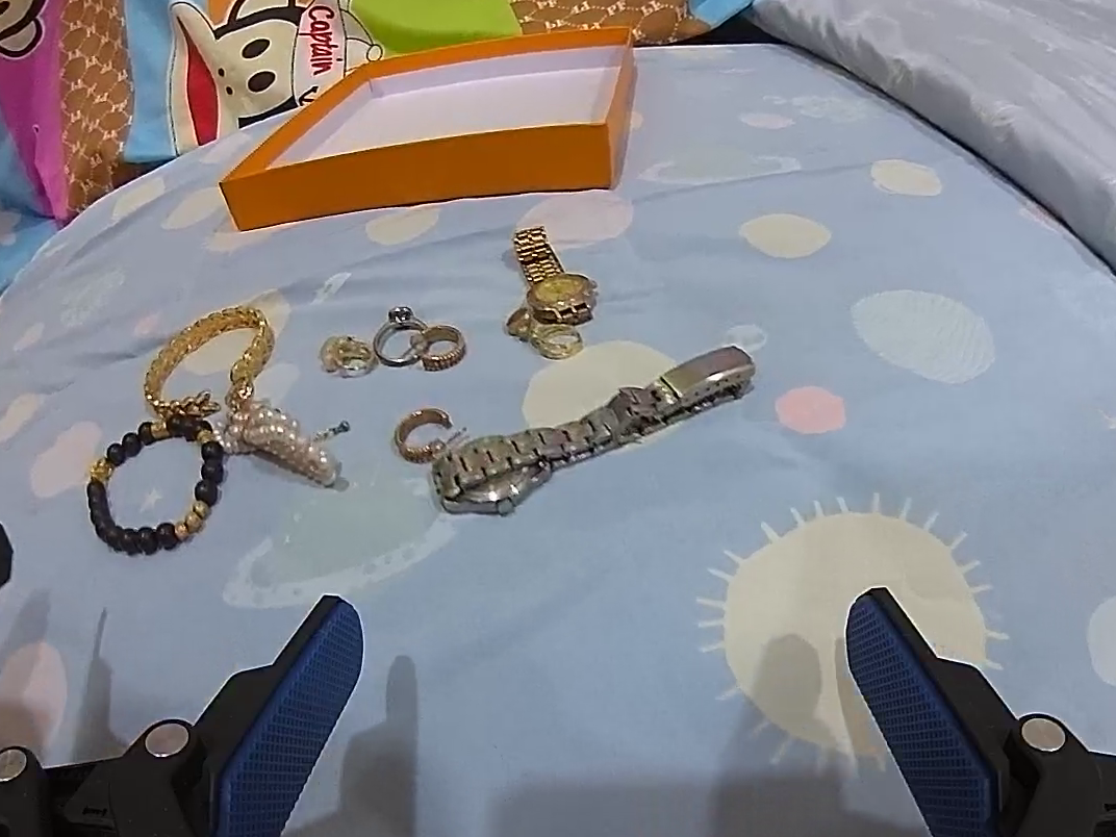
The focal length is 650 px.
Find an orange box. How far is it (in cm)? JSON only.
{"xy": [530, 111], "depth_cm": 35.8}
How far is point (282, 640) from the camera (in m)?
0.141
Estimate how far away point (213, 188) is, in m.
0.356
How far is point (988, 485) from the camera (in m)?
0.150
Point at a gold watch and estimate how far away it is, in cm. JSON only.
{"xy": [559, 295], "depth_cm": 21.4}
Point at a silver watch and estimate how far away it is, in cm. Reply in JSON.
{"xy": [489, 474], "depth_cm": 16.4}
